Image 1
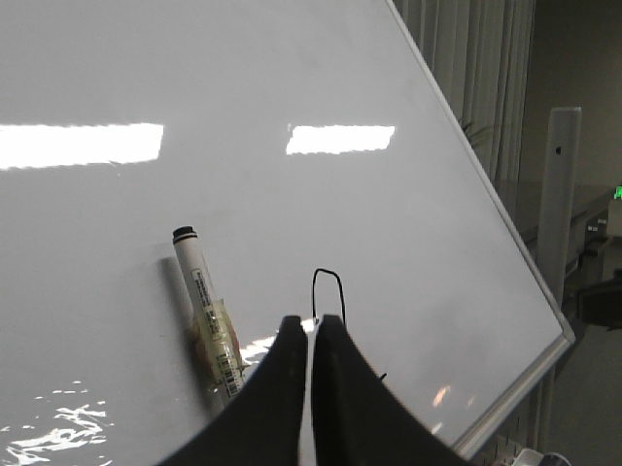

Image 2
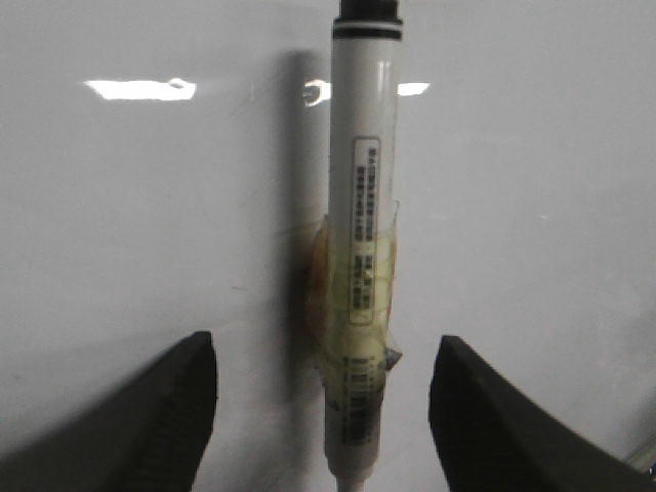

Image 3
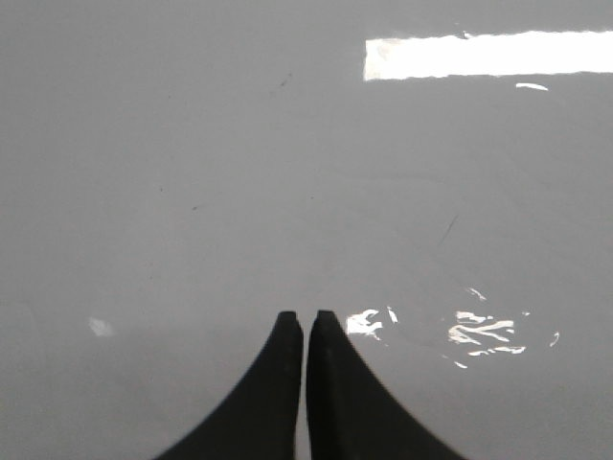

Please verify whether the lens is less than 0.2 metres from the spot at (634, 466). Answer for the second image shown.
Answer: No.
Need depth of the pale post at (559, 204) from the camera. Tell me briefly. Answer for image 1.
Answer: It's about 0.653 metres away.
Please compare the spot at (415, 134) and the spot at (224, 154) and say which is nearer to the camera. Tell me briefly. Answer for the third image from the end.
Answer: the spot at (224, 154)
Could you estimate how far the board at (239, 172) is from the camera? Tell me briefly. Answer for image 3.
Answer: Looks like 0.209 metres.
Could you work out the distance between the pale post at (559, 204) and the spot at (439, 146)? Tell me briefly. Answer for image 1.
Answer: They're about 0.180 metres apart.
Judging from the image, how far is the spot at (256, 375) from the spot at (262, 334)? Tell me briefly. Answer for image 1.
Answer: Straight line: 0.243 metres.
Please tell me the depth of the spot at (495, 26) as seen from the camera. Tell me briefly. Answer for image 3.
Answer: It's about 0.225 metres away.
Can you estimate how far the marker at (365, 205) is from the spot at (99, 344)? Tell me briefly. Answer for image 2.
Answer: 0.059 metres
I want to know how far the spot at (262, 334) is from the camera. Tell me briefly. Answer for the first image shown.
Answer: About 0.320 metres.
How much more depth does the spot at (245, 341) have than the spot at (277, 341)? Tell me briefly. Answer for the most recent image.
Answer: The spot at (245, 341) is farther by 0.096 metres.
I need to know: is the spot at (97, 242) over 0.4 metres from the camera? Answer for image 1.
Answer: No.
